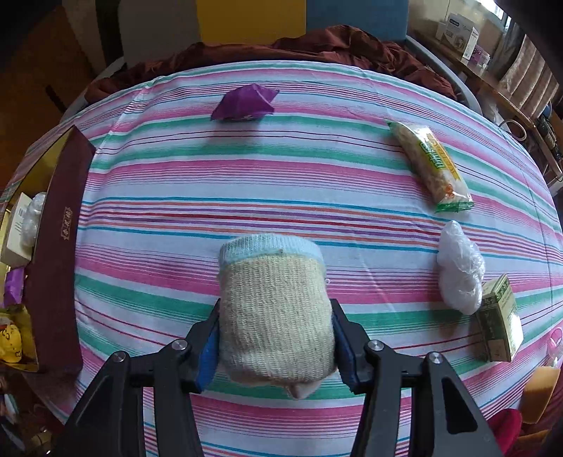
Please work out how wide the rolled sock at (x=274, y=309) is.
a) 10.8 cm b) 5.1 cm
b)
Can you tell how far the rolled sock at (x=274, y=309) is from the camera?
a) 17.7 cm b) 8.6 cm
b)
